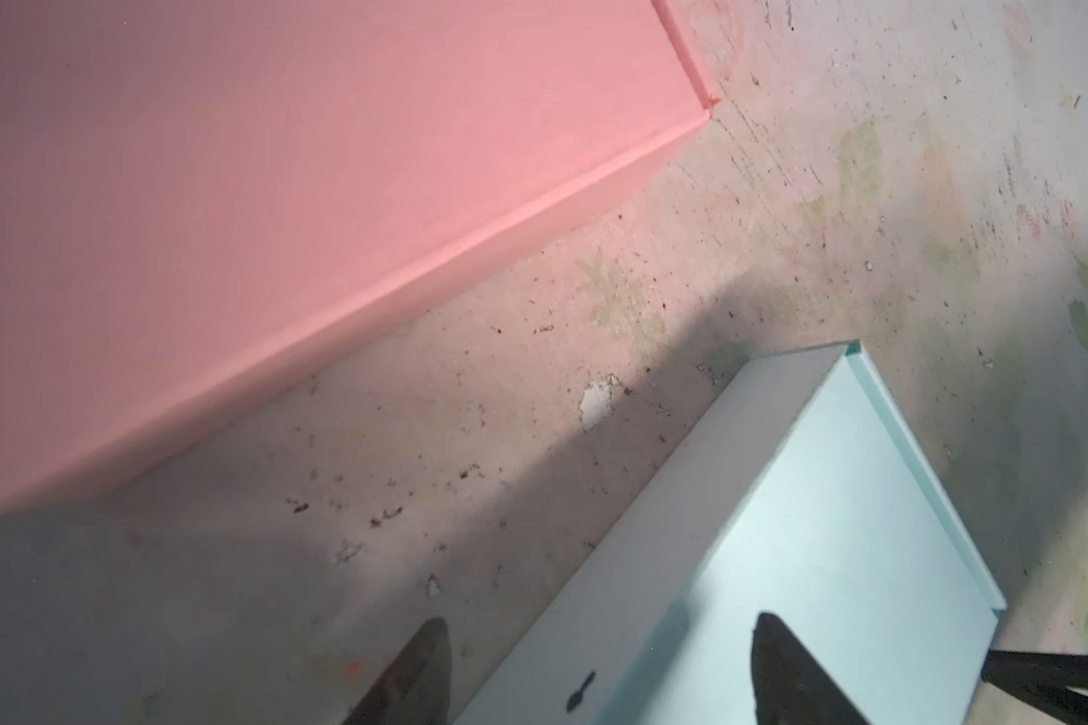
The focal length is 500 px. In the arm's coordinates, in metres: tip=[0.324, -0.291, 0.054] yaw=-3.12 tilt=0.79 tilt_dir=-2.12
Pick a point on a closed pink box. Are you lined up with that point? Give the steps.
Closed pink box: at (251, 133)
Where the gripper would land if lowered straight down: (515, 586)
Gap right in the image ≈ -0.061 m
Gap up in the image ≈ 0.078 m
Image right, in the arm's axes = (cos(yaw), sin(yaw)) = (cos(-3.12), sin(-3.12)) = (-1.000, -0.022)
Image up, in the arm's axes = (-sin(yaw), cos(yaw)) = (0.022, -1.000)
Move = gap right * image right + gap up * image up = -0.061 * (-1.000, -0.022) + 0.078 * (0.022, -1.000) = (0.063, -0.077) m
Target = tip + move = (0.324, -0.291) + (0.063, -0.077) = (0.387, -0.368) m
Length of the move = sqrt(0.063^2 + (-0.077)^2) = 0.099 m
Lined up (within 0.02 m)? 0.099 >= 0.02, so no
